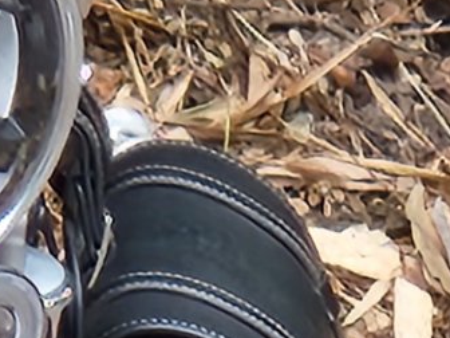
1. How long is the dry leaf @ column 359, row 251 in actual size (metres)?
0.10 m
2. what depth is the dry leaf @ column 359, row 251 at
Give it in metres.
3.18 m
